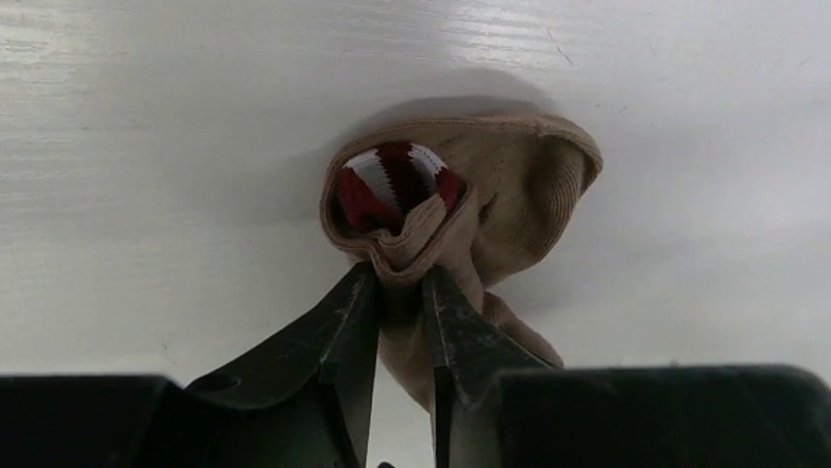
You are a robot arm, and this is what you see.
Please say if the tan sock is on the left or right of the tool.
right
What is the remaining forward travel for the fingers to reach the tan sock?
3.2 centimeters
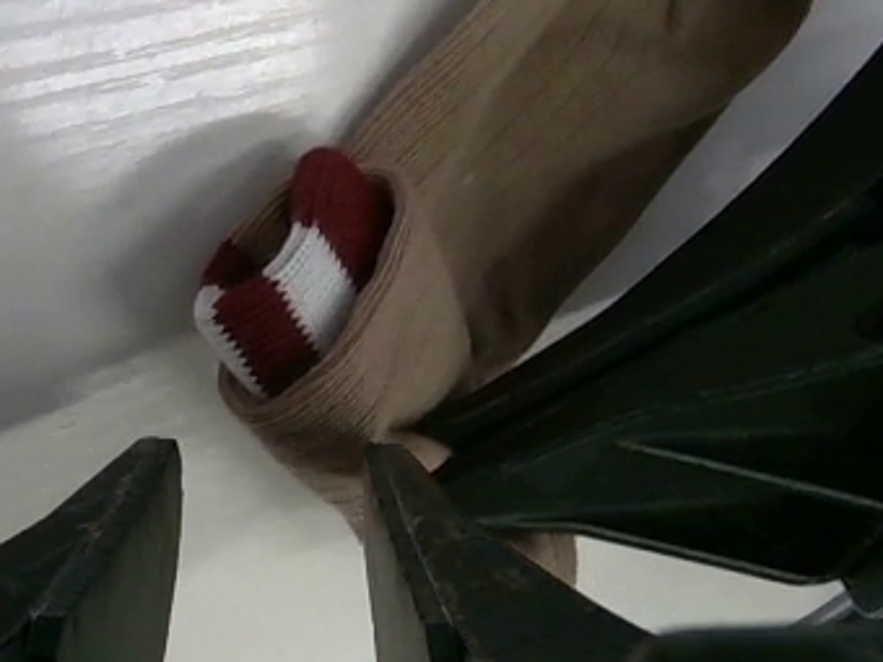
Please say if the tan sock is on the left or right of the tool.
right
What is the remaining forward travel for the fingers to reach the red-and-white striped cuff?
1.5 centimeters
